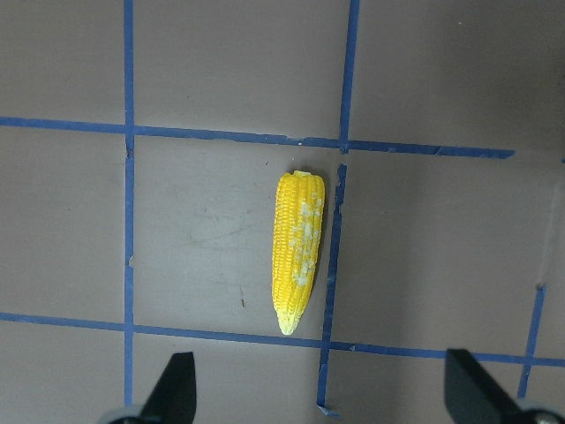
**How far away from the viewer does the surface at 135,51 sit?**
It's about 44.6 cm away.

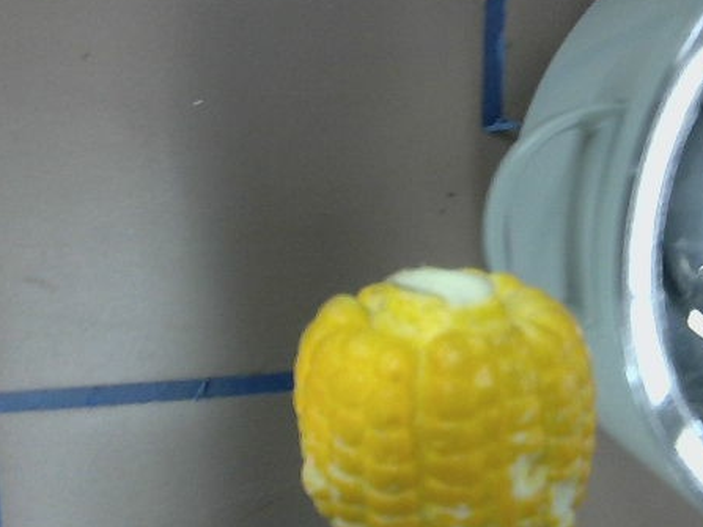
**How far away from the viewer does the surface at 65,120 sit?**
It's about 33.2 cm away.

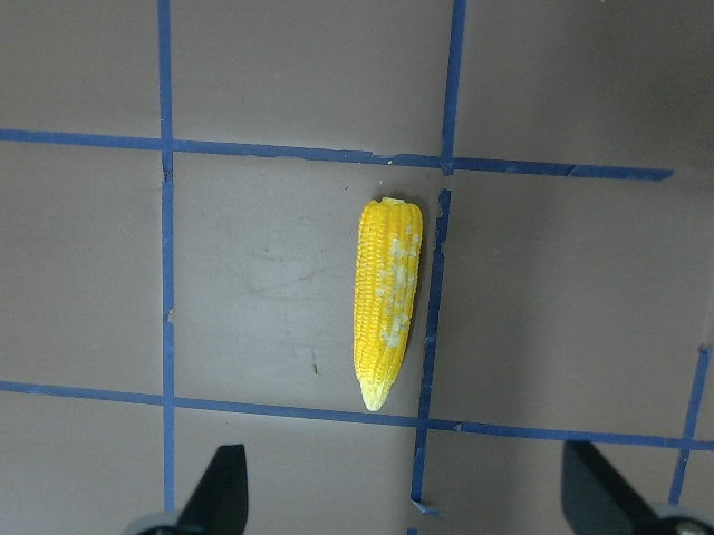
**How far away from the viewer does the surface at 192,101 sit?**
It's about 43.8 cm away.

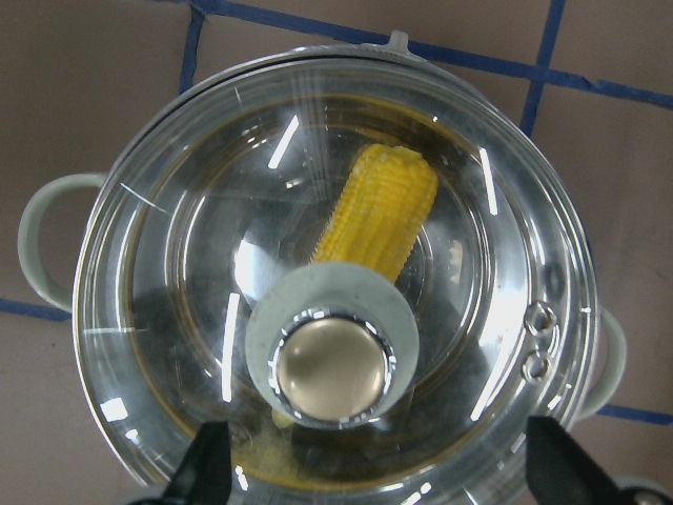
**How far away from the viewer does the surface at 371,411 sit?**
It's about 17.7 cm away.

